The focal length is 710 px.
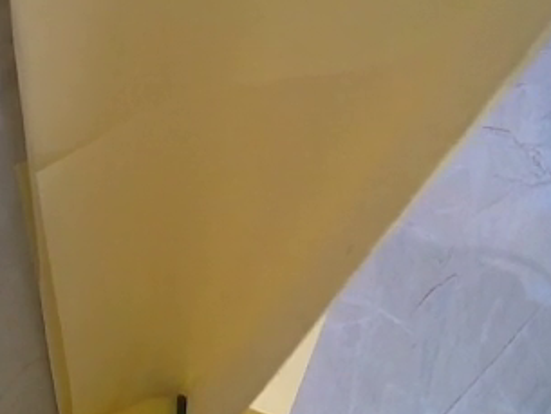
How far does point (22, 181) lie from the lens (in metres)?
0.070

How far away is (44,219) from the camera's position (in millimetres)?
72

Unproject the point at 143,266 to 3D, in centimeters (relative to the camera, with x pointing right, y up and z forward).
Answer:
(-1.5, -0.7, 8.2)

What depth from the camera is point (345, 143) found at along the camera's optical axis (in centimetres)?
8.0

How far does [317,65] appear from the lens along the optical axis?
8.0cm

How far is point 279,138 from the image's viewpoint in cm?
8.1

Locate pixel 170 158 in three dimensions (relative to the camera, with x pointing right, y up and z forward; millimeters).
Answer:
(-12, 6, 80)

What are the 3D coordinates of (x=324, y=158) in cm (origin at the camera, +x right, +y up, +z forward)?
(0.5, 0.6, 8.1)

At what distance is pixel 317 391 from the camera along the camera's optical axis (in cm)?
12.8

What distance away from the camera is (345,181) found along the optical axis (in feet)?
0.263

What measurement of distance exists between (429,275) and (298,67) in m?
0.088

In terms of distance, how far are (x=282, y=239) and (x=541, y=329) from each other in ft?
0.579

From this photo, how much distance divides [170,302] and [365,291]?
0.059 m

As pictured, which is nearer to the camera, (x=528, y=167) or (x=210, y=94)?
(x=210, y=94)

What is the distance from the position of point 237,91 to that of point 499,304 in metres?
0.139

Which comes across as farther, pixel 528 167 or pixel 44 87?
pixel 528 167

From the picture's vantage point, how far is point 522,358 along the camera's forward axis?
22.7 cm

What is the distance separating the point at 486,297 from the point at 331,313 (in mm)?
77

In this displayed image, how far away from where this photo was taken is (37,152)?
7.0 centimetres

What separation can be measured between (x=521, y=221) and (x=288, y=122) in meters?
0.135

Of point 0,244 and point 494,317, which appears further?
point 494,317
